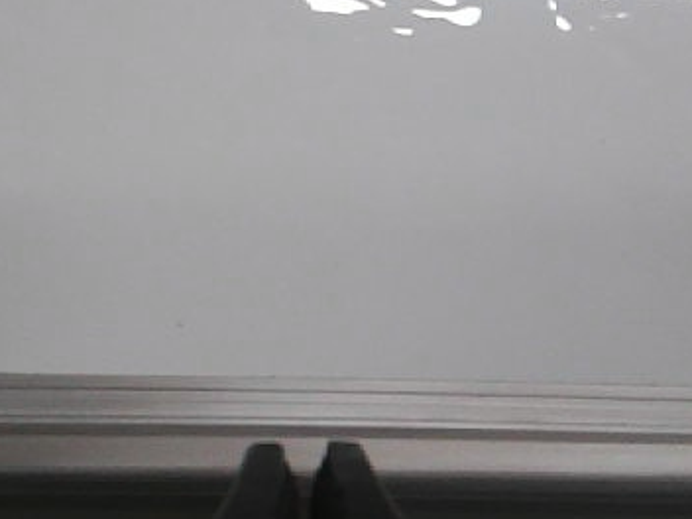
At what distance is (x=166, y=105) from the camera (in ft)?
0.619

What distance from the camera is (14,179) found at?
184 millimetres

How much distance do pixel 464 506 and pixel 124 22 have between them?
0.374 ft

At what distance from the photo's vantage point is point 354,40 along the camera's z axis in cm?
19.3

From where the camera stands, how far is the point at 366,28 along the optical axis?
0.636 ft

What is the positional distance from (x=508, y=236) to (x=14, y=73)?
102 millimetres

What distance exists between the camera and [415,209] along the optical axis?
0.190 meters

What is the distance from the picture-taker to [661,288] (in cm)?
19.2

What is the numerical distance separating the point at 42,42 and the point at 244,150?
1.78 inches

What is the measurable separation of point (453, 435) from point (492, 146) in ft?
0.186

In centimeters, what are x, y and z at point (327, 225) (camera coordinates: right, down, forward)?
(-0.4, -0.7, 18.8)

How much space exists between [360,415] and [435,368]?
17 mm

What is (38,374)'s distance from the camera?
0.180 meters

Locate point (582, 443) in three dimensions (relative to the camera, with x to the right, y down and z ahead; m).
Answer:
(0.044, 0.034, 0.185)

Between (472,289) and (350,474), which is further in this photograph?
(472,289)

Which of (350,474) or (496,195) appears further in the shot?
(496,195)

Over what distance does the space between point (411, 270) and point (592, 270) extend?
35 mm

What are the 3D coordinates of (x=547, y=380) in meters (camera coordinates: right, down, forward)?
(0.038, 0.023, 0.188)

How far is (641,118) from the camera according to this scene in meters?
0.196

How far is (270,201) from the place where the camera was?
0.188 metres

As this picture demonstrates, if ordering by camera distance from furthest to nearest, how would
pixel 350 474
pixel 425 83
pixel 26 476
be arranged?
pixel 425 83 > pixel 26 476 > pixel 350 474

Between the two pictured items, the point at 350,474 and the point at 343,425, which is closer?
the point at 350,474

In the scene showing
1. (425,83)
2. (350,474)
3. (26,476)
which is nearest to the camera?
(350,474)
